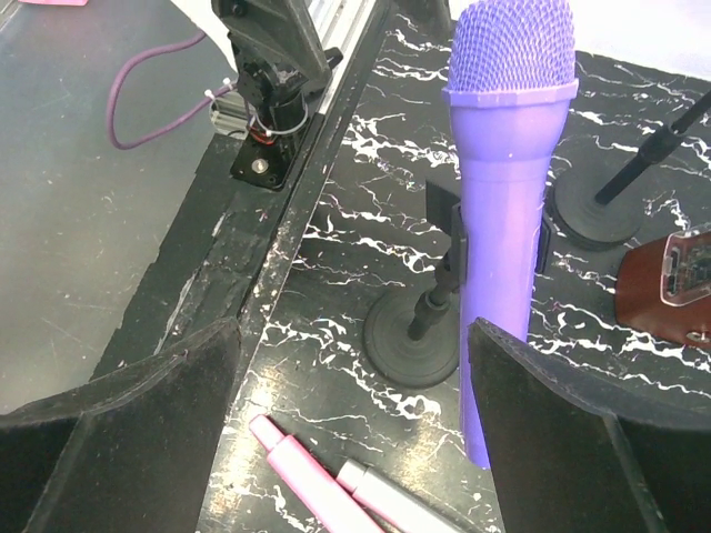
Input: Forward gap along the gripper's pointing direction between gripper tips and the smooth violet microphone at pixel (509, 91)? No need to be exact.
Output: 6 centimeters
Input: Would a move to the left bring the gripper in line with the smooth violet microphone at pixel (509, 91)? Answer yes or no.
Output: no
